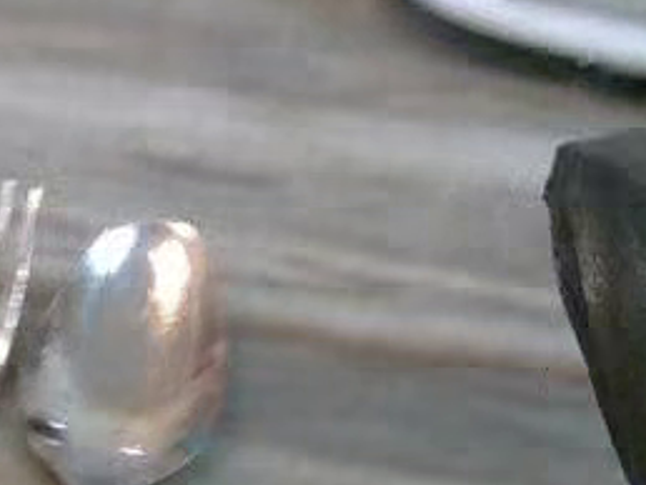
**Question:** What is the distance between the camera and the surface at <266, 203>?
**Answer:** 11.1 in

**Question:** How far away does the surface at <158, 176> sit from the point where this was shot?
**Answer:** 11.1 in

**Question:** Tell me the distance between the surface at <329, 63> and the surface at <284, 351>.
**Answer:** 7.0 in

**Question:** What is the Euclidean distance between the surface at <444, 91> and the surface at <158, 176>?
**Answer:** 5.4 in

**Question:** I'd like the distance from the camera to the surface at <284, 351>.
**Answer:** 9.0 in

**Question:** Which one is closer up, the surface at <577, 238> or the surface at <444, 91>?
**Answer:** the surface at <577, 238>

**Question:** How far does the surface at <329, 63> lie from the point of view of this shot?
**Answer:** 15.0 in

